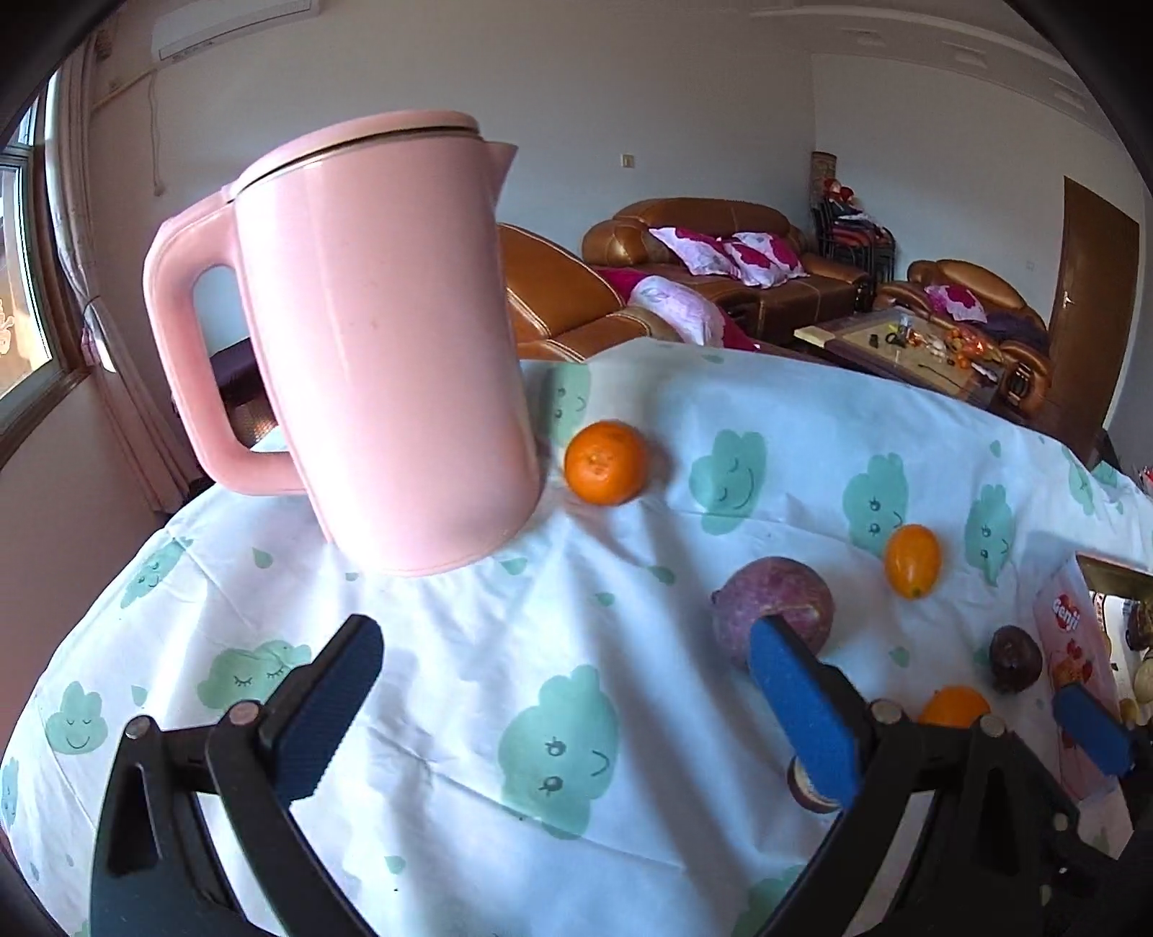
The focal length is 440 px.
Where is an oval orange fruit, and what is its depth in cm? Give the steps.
Position in the image: (606, 457)
Edges: (564, 463), (648, 463)
Size in the image = 648 - 564 = 84 px
True size ~ 4.6 cm
Distance = focal length * true size / size in the image = 440 * 4.6 / 84 = 24.1 cm
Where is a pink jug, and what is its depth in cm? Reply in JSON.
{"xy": [358, 238], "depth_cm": 13.2}
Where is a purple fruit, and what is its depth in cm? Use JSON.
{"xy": [782, 587], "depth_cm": 14.3}
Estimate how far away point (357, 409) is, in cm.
17.2
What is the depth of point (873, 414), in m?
0.22
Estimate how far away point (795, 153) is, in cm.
270.1
